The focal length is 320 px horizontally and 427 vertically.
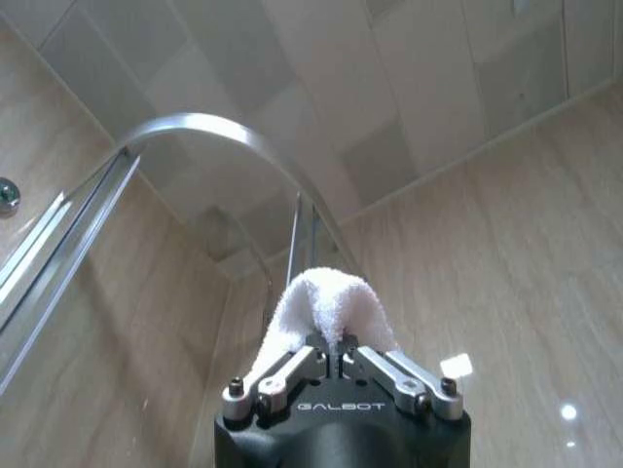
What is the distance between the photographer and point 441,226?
134.1 centimetres

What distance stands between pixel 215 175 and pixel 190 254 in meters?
0.40

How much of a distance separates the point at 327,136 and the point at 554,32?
0.90m

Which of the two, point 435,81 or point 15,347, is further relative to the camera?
point 435,81

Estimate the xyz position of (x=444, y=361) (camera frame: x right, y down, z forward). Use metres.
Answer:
(0.433, 0.304, 1.053)

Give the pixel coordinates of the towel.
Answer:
(325,297)

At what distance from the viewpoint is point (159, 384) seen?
53.94 inches

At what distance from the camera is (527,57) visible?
1.22 m

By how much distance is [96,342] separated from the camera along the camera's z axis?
3.932 feet

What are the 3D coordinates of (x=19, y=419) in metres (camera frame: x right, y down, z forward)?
(-0.895, 0.410, 0.958)

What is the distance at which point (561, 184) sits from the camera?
1150 millimetres

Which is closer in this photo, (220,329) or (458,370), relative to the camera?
(458,370)

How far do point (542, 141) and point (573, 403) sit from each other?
0.81m

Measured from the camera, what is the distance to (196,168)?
5.010 feet

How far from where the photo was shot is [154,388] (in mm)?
1345

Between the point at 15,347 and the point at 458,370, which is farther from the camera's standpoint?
the point at 458,370

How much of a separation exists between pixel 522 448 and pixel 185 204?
1572 millimetres

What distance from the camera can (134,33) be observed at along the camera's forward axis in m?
1.23
